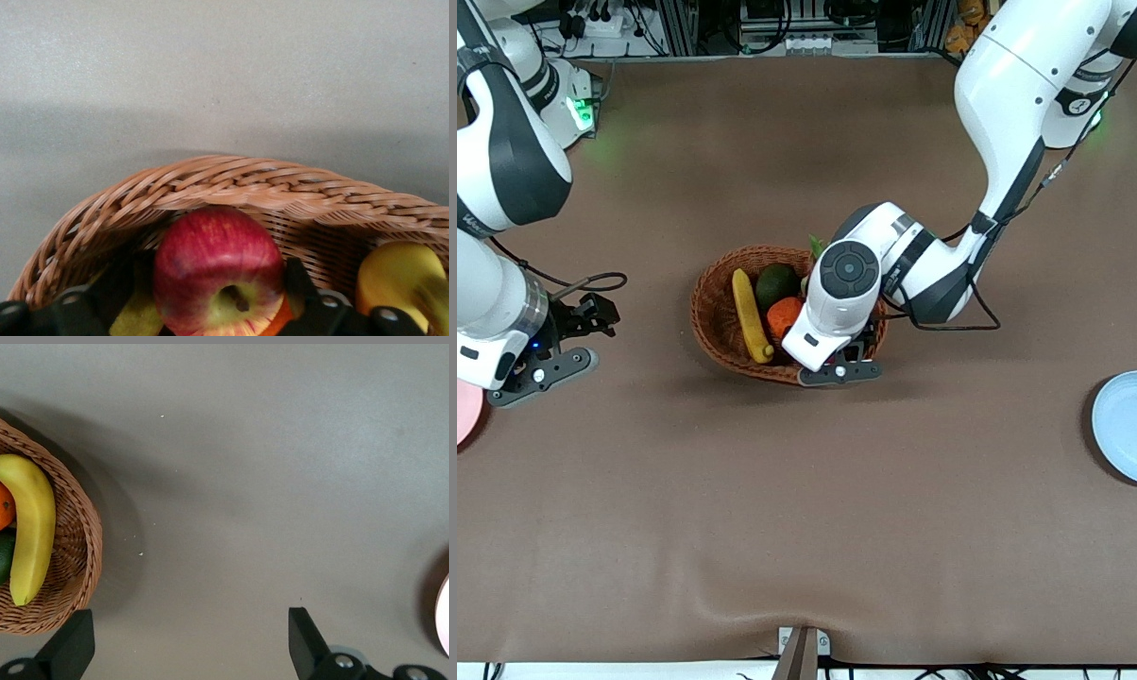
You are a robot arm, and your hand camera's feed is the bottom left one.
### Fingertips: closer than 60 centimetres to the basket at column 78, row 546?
yes

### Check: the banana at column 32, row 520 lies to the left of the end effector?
yes

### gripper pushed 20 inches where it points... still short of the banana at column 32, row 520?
no

